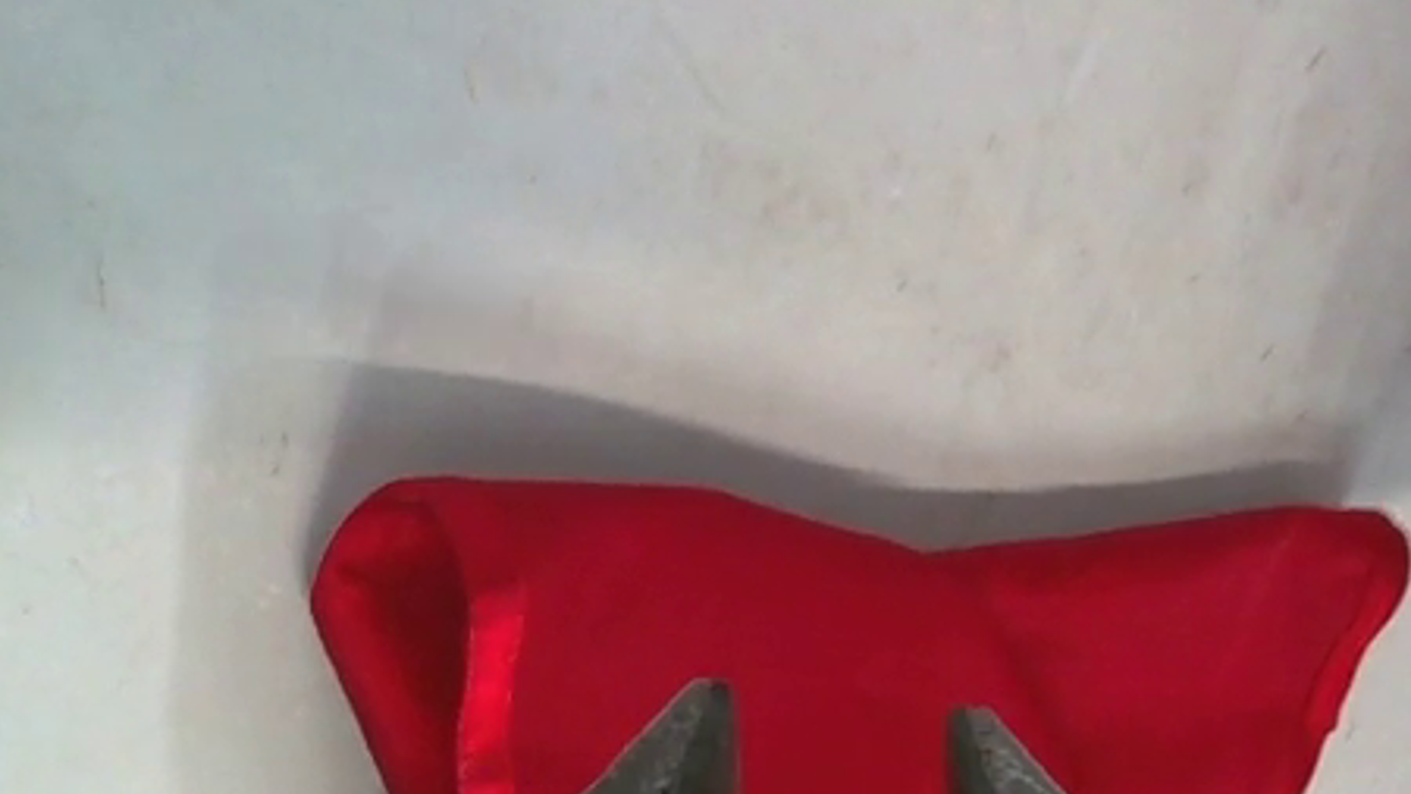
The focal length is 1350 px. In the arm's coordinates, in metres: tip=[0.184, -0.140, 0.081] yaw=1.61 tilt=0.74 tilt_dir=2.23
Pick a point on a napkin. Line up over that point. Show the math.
Napkin: pixel (892, 644)
Where the gripper would land: (605, 555)
Gap right in the image ≈ 0.056 m
Gap up in the image ≈ -0.036 m
Image right, in the arm's axes = (cos(yaw), sin(yaw)) = (cos(1.61), sin(1.61)) = (-0.039, 0.999)
Image up, in the arm's axes = (-sin(yaw), cos(yaw)) = (-0.999, -0.039)
Move = gap right × image right + gap up × image up = 0.056 × (-0.039, 0.999) + (-0.036) × (-0.999, -0.039) = (0.034, 0.057) m
New position = tip + move = (0.184, -0.140) + (0.034, 0.057) = (0.218, -0.083) m
Length of the move = √(0.034² + 0.057²) = 0.066 m
Lined up before the move (within 0.02 m)? 0.066 ≥ 0.02, so no
